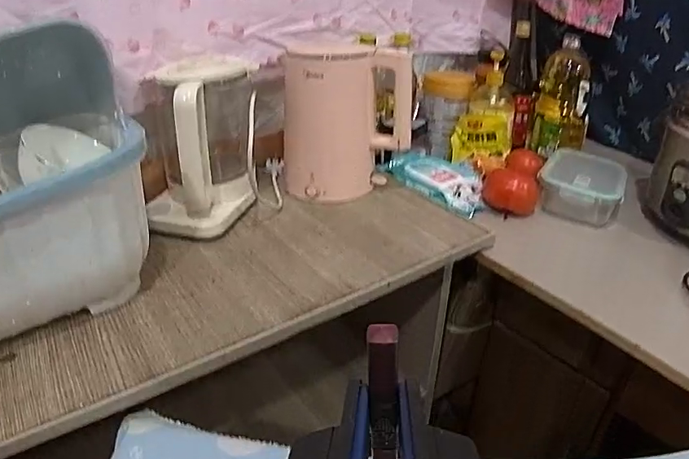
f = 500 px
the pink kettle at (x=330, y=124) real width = 185 mm
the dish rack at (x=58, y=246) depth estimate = 420 mm
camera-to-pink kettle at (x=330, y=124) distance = 701 mm
